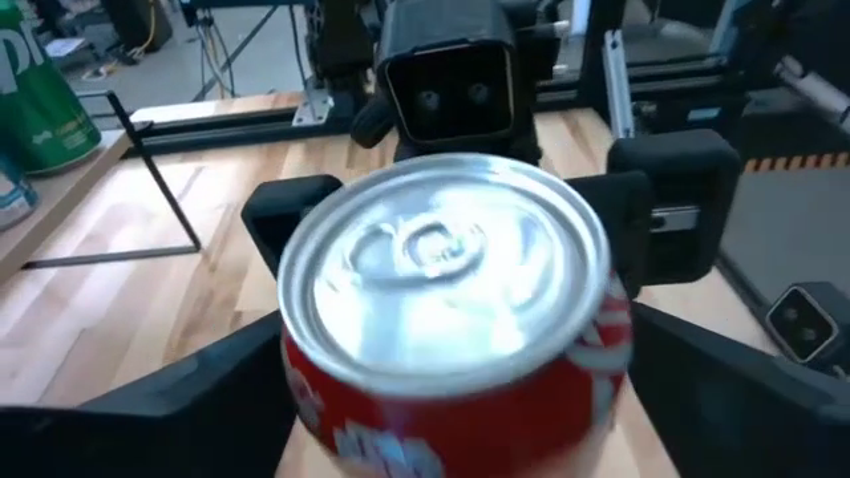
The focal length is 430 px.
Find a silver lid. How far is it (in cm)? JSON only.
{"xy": [446, 260], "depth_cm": 7.3}
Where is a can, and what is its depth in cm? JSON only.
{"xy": [456, 345], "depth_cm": 6.4}
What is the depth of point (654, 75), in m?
0.658
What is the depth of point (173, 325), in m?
0.398
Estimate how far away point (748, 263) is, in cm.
38.7
